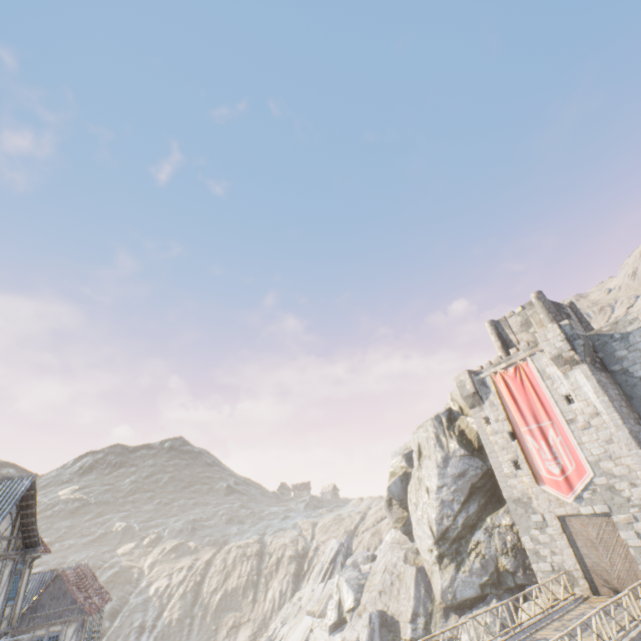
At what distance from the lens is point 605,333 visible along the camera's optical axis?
21859 millimetres

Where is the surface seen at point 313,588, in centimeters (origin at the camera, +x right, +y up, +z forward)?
(-83, -3414, 4084)

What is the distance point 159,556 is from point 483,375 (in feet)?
229

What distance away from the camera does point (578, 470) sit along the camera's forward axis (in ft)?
64.3

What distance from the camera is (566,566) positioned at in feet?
64.1

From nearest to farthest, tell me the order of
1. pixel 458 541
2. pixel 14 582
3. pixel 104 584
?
pixel 14 582, pixel 458 541, pixel 104 584

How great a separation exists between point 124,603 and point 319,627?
34.5 meters

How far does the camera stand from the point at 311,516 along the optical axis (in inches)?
3071

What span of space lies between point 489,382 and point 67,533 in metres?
92.2

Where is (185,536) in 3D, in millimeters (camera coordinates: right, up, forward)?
(-29185, -46762, 69438)

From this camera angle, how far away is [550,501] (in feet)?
68.0

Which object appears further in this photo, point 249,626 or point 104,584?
point 104,584

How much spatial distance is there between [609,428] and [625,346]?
233 inches

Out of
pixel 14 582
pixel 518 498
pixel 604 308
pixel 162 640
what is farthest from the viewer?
pixel 604 308

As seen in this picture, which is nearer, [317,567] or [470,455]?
[470,455]

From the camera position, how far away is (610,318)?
62938 millimetres

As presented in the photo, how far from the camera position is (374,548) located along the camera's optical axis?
49.3 meters

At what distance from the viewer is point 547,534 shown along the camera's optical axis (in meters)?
20.6

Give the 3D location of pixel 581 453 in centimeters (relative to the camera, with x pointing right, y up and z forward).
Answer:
(1596, -812, 1961)

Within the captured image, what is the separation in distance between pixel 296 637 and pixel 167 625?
67.7ft

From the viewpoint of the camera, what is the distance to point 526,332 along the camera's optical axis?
2852cm

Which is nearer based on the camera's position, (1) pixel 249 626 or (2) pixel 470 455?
(2) pixel 470 455

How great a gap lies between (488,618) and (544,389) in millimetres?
16610
